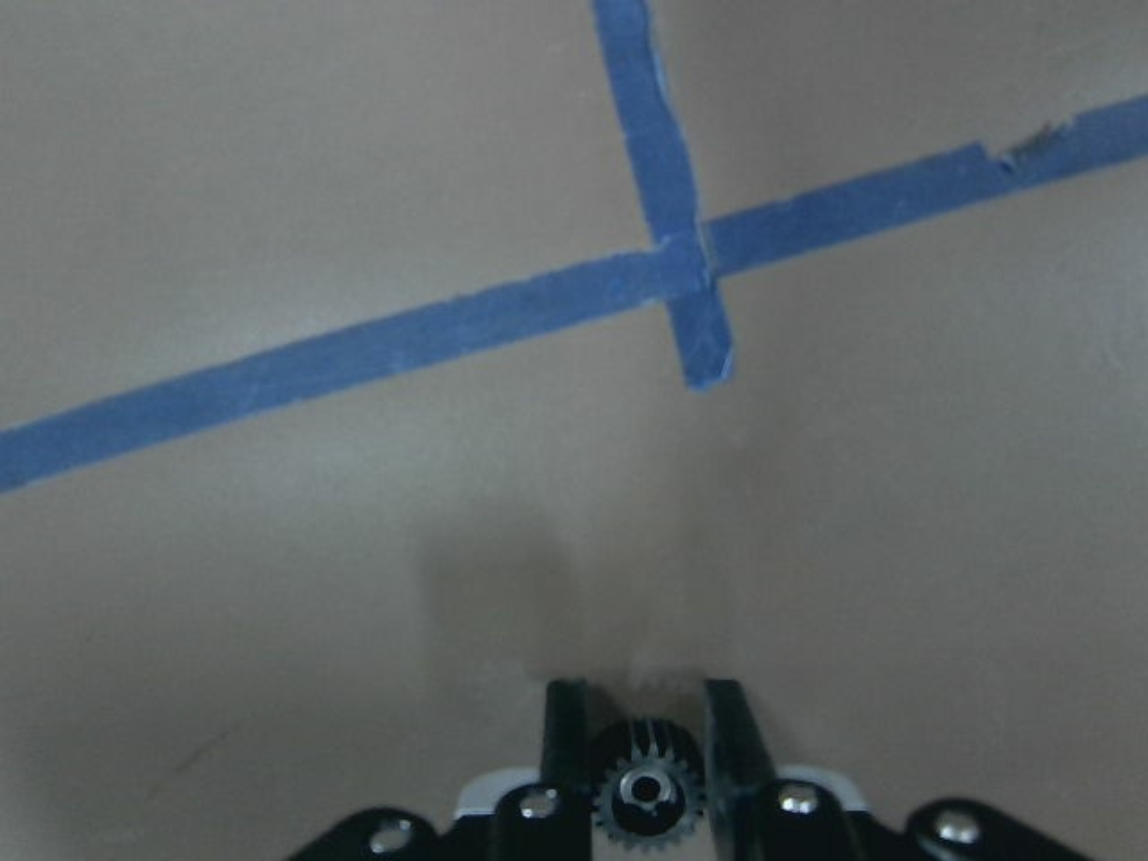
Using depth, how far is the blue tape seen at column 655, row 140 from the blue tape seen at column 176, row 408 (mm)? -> The blue tape seen at column 655, row 140 and the blue tape seen at column 176, row 408 sit about 94 millimetres from each other.
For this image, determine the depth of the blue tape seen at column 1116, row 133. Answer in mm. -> The camera sees the blue tape seen at column 1116, row 133 at a depth of 143 millimetres.
